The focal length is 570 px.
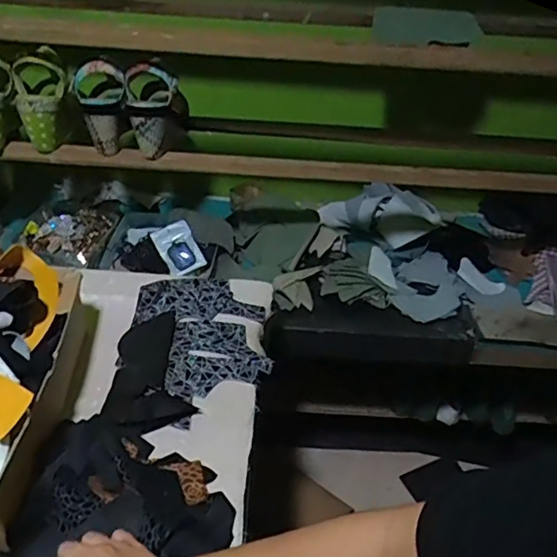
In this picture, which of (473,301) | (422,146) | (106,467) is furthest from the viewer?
(473,301)

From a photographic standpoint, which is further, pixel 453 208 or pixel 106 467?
pixel 453 208

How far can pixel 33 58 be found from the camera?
818 mm

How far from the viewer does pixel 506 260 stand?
3.716 feet

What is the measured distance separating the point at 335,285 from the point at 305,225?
145 millimetres

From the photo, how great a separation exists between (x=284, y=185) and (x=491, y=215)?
1.446 feet

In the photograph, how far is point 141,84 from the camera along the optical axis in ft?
3.069

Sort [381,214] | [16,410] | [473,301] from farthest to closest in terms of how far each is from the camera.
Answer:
[381,214] → [473,301] → [16,410]

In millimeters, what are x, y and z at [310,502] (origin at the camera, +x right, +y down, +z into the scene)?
(72, 508, 1262)

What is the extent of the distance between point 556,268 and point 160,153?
756 millimetres

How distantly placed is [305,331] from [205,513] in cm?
44.4

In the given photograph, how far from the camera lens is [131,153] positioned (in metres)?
0.885

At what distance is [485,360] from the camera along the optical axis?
3.296ft

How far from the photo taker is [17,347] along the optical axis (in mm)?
632

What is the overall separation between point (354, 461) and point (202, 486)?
36.52 inches

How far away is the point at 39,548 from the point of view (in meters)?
0.533

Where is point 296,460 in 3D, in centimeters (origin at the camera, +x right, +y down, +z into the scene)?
(4.4, 45.7, 140.1)

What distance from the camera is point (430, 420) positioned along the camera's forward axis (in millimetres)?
1350

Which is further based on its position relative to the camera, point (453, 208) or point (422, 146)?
point (453, 208)

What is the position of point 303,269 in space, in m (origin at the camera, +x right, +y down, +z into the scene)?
(0.048, -0.017, 1.074)

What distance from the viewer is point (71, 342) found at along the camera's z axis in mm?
729

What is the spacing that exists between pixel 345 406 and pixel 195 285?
62.7 centimetres
